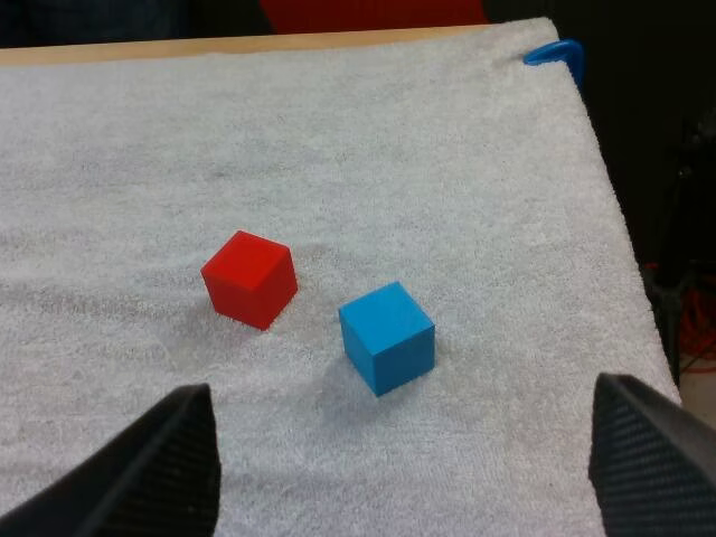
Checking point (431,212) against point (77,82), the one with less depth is point (431,212).
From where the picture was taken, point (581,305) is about 41 centimeters away.
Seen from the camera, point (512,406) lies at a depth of 36 centimeters.
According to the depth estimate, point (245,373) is 39 centimeters from the camera.
